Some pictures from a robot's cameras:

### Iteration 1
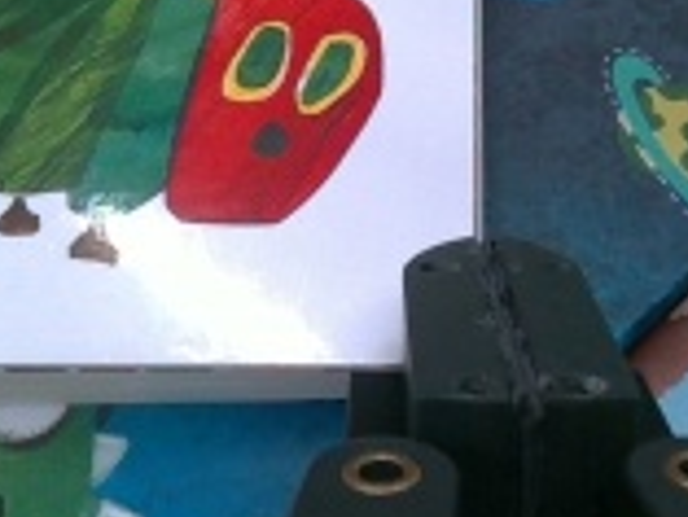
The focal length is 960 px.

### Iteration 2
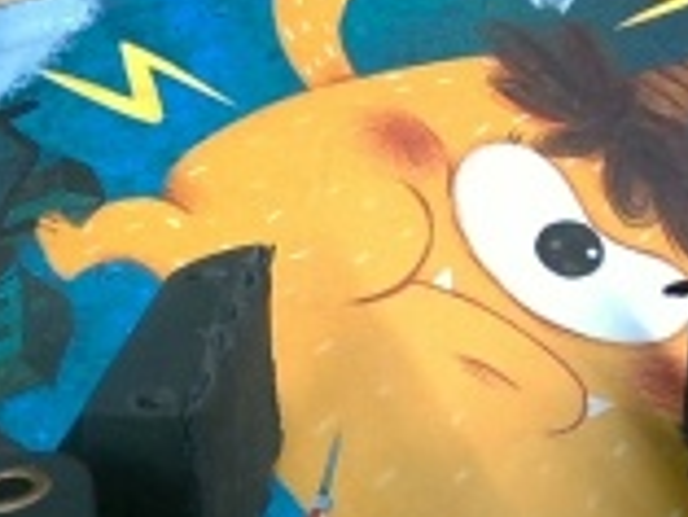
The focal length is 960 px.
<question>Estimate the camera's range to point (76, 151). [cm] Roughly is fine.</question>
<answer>13</answer>
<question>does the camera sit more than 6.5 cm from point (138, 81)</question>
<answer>yes</answer>
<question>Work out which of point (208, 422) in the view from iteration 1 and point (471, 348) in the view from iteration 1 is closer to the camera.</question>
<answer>point (471, 348) in the view from iteration 1</answer>
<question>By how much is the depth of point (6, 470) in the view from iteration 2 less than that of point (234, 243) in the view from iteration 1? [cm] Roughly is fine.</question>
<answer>3</answer>
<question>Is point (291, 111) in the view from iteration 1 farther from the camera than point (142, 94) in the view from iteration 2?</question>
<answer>no</answer>
